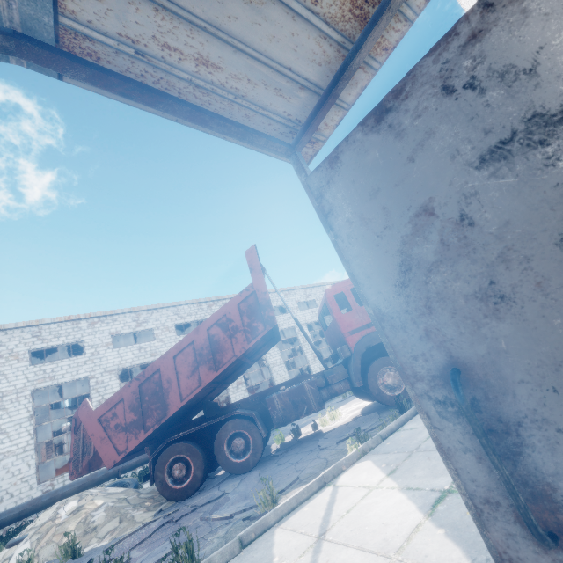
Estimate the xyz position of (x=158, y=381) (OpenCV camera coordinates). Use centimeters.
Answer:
(-334, 271, 765)

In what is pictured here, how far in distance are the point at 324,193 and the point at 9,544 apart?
10.9 m

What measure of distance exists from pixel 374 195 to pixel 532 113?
17.1 inches

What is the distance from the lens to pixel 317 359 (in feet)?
95.6

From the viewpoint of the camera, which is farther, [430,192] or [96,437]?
[96,437]

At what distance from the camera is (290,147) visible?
1.97 metres

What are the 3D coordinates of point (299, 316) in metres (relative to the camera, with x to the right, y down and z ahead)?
(1.97, 3.80, 30.81)

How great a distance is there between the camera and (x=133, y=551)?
194 inches

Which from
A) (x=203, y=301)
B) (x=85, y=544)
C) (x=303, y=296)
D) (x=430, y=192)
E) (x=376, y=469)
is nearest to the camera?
(x=430, y=192)

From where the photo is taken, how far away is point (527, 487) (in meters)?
0.72

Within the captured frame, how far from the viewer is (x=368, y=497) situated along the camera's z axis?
343 cm

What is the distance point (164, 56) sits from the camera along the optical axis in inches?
55.7

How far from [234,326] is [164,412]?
9.27ft

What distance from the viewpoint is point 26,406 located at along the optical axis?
16484 mm

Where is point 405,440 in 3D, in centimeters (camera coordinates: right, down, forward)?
(213, 273, 485)

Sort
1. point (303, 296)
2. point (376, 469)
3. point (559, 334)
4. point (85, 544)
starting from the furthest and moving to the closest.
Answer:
point (303, 296) → point (85, 544) → point (376, 469) → point (559, 334)

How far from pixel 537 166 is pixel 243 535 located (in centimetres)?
456

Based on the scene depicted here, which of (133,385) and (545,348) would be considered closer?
(545,348)

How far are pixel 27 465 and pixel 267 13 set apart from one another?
74.5ft

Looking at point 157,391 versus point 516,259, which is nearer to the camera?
point 516,259

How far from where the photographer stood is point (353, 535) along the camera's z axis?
111 inches

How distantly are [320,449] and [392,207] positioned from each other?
6.87m

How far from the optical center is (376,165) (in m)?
0.99
